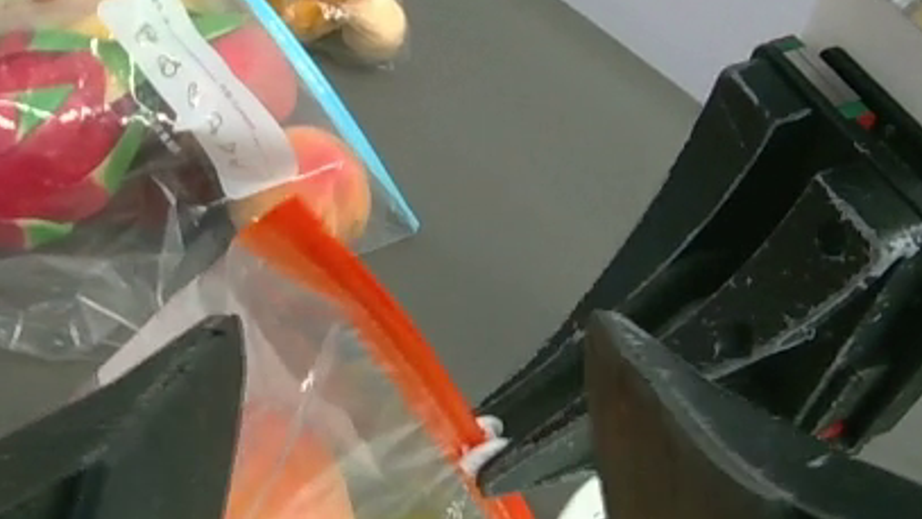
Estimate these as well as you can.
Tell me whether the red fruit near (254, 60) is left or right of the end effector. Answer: Looks like left.
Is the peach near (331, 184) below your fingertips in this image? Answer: No.
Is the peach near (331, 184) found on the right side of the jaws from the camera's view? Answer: no
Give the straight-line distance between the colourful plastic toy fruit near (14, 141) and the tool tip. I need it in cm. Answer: 29.3 centimeters in a straight line.
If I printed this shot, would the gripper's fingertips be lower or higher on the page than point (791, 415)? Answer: The gripper's fingertips are higher in the shot.
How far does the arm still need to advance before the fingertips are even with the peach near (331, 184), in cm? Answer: 22.2 centimeters from the fingertips.
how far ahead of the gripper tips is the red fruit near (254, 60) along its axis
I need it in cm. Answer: 26.4 centimeters.
